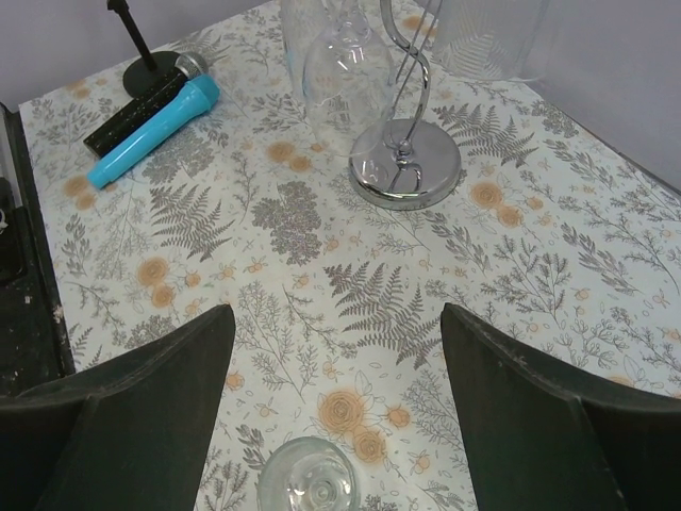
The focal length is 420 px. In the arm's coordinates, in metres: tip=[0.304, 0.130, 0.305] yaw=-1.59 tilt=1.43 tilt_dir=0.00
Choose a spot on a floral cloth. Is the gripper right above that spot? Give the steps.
Floral cloth: pixel (554, 238)
Where the gripper would land: (366, 442)
Error right in the image: about 0.225 m
Error up in the image: about 0.216 m
Image right, in the arm's axes = (cos(yaw), sin(yaw)) = (cos(-1.59), sin(-1.59)) = (-0.019, -1.000)
Image up, in the arm's axes = (-sin(yaw), cos(yaw)) = (1.000, -0.019)
Move = error right * image right + error up * image up = 0.225 * (-0.019, -1.000) + 0.216 * (1.000, -0.019) = (0.212, -0.229) m
Goal = tip + move = (0.304, 0.130) + (0.212, -0.229) = (0.516, -0.099) m
Length of the move = sqrt(0.212^2 + (-0.229)^2) = 0.312 m
Lined up (within 0.02 m)? 0.312 >= 0.02, so no
